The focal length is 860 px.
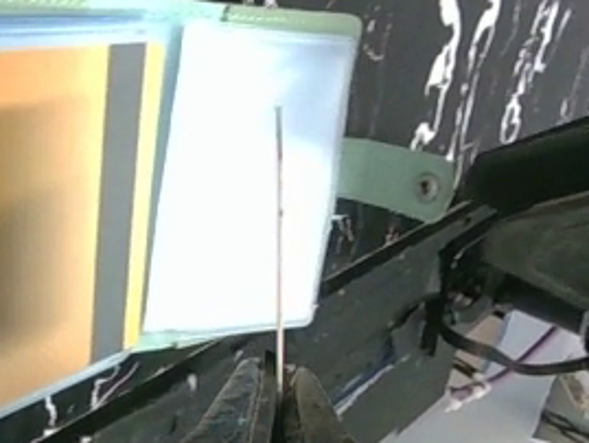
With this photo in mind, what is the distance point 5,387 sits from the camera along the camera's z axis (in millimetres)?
204

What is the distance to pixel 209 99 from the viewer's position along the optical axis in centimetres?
24.0

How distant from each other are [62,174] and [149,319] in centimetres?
6.5

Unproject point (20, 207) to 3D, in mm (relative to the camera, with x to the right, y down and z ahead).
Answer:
(-62, -3, 193)

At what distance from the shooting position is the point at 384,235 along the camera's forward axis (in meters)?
0.390

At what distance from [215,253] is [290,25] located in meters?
0.071

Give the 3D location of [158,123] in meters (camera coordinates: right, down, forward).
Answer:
(-0.035, -0.025, 0.224)

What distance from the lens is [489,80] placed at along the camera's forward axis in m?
0.432

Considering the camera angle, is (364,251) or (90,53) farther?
(364,251)

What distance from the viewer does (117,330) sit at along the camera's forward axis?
0.234m

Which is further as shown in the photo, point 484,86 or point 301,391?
point 484,86

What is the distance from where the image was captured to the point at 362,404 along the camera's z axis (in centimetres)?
43.2

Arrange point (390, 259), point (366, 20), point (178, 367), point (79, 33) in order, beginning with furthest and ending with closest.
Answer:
1. point (390, 259)
2. point (366, 20)
3. point (178, 367)
4. point (79, 33)

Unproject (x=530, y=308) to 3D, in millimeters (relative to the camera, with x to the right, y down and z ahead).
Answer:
(148, 54, 537)

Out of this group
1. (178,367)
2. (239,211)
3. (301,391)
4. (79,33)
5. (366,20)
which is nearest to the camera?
(301,391)

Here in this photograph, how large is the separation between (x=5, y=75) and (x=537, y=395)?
0.690 m

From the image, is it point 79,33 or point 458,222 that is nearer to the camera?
point 79,33

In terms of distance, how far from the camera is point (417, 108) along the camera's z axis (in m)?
0.375

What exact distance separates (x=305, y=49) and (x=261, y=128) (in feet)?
0.087

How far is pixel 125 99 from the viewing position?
211 mm

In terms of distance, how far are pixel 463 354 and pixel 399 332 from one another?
12.1cm

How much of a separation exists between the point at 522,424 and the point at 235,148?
1.982 ft

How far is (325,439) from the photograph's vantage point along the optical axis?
10.1 cm
